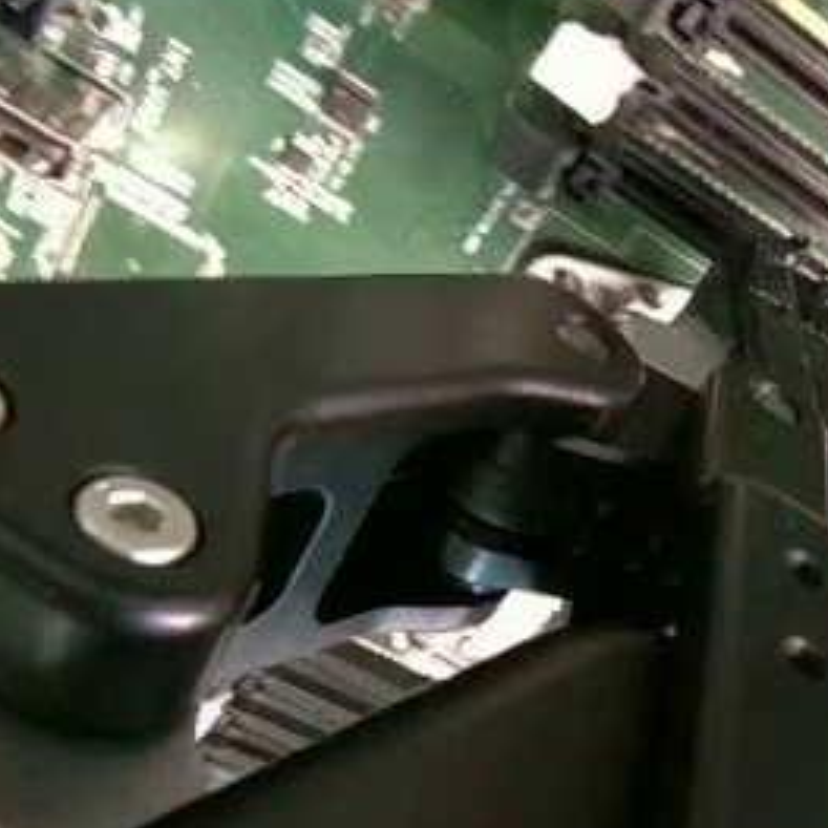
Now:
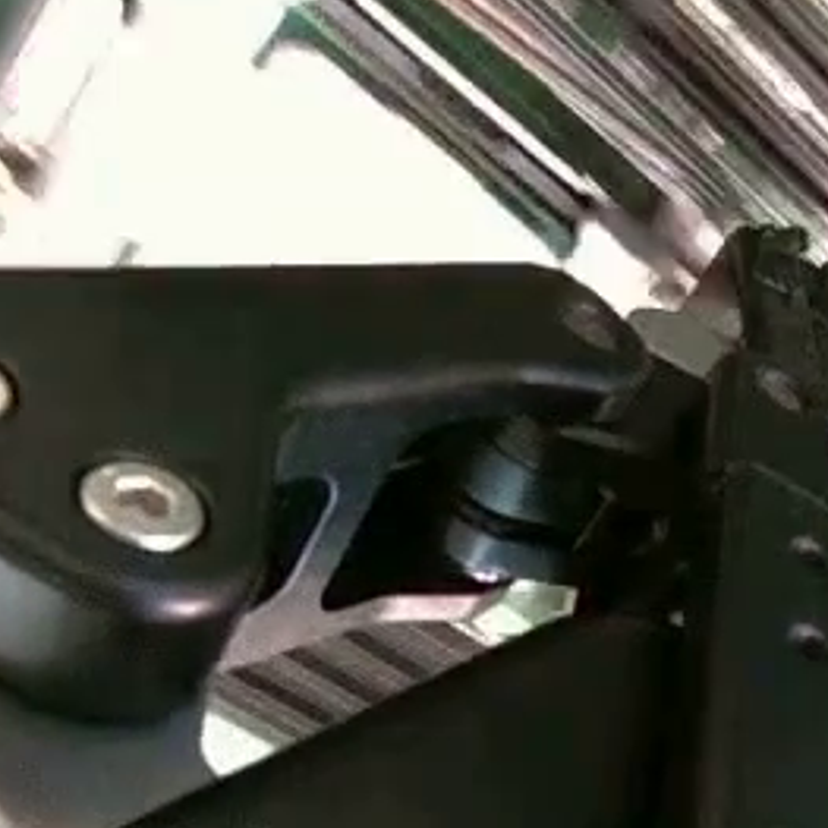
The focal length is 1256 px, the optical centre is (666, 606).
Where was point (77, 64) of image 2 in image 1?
hidden
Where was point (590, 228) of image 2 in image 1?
out of view
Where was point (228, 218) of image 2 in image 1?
hidden
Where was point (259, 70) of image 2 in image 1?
hidden
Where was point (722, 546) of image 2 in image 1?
on the gripper
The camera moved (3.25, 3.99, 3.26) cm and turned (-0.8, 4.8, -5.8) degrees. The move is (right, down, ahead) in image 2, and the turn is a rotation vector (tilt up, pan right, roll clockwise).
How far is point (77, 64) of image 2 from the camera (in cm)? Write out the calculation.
Match in image 1: hidden, so can't triangulate
Depth ≈ 13.6 cm
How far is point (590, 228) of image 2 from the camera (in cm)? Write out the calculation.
Match in image 1: out of view, so can't triangulate
Depth ≈ 14.8 cm
